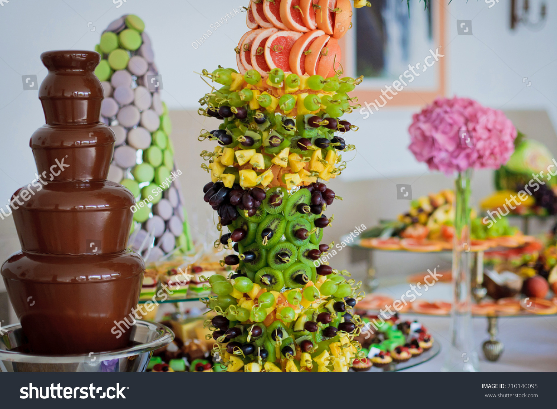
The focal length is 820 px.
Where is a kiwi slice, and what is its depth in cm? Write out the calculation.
Pixel: (275, 228)
Opposite edges: (260, 246), (280, 215)
Apparent span = √((280 - 260)² + (246 - 215)²) = 37 px
Actual span ≈ 4.9 cm
Distance = focal length · actual span / apparent span = 820 · 4.9 / 37 = 108.6 cm
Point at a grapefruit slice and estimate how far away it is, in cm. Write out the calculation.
Pixel: (260, 50)
Opposite edges: (257, 71), (264, 28)
Apparent span = √((264 - 257)² + (71 - 28)²) = 44 px
Actual span ≈ 6.0 cm
Distance = focal length · actual span / apparent span = 820 · 6.0 / 44 = 111.8 cm
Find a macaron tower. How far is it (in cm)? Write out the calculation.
Pixel: (141, 138)
Opposite edges: (118, 19), (165, 253)
Apparent span = √((165 - 118)² + (253 - 19)²) = 239 px
Actual span ≈ 43.5 cm
Distance = focal length · actual span / apparent span = 820 · 43.5 / 239 = 149.2 cm
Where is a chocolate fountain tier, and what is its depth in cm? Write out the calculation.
Pixel: (73, 217)
Opposite edges: (13, 219), (131, 216)
Apparent span = √((131 - 13)² + (219 - 216)²) = 118 px
Actual span ≈ 16.6 cm
Distance = focal length · actual span / apparent span = 820 · 16.6 / 118 = 115.4 cm
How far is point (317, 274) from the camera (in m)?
1.166
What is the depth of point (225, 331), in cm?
114.9
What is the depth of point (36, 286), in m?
1.142
